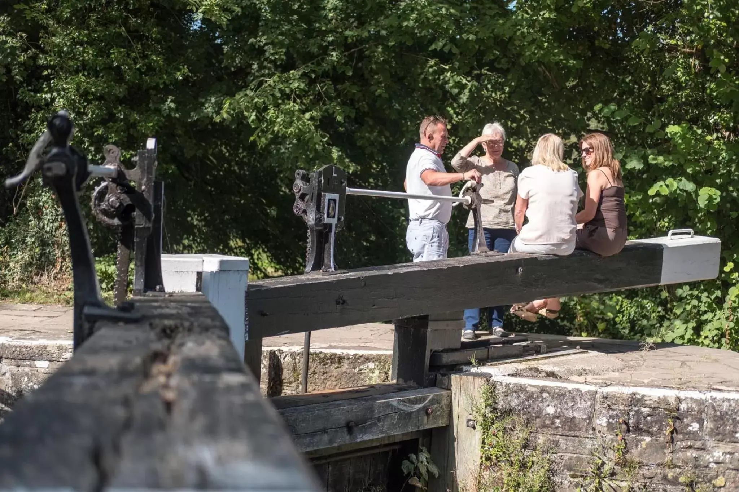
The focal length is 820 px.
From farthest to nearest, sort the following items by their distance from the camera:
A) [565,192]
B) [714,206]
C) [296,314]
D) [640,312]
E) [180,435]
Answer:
1. [640,312]
2. [714,206]
3. [565,192]
4. [296,314]
5. [180,435]

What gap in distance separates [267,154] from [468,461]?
4.89 meters

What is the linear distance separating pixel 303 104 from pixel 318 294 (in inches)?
169

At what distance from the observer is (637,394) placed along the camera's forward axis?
437cm

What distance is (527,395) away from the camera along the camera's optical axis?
453 cm

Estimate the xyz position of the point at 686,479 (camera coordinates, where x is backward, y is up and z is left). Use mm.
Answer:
(-4328, -1232, -1669)

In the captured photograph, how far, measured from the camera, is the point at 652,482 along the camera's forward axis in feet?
14.4

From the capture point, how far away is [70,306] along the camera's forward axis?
7.45m

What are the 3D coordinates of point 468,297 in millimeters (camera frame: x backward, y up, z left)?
(-4848, -302, -583)

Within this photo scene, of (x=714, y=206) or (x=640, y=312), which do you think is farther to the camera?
(x=640, y=312)

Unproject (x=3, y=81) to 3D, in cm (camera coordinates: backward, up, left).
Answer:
(-846, 170, 377)

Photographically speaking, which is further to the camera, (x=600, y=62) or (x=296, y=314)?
(x=600, y=62)

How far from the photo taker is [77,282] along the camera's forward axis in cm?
215

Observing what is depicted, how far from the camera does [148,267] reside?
277 centimetres

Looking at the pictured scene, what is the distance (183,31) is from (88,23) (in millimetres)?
1074

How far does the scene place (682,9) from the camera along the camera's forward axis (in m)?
7.20

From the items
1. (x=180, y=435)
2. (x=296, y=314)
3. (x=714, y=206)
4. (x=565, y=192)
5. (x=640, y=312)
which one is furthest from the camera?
(x=640, y=312)

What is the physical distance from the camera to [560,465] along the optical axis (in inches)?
178

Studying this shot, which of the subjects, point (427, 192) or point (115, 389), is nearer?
point (115, 389)

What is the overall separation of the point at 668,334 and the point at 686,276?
208 centimetres

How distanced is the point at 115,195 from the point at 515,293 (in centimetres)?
289

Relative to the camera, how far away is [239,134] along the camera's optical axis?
30.9 feet

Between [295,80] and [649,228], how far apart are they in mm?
3692
